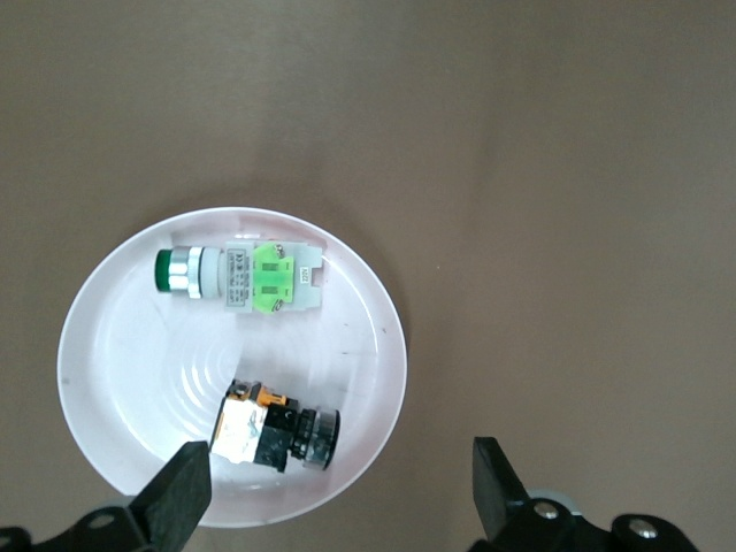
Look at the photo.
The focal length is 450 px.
### If the robot shifts sideways to the camera's left, does it go away from or toward the plate near <128, 368>?
toward

### If the camera pans steadily, which direction, left or right, keeps the green component near <247, 277> in view the longest?
left

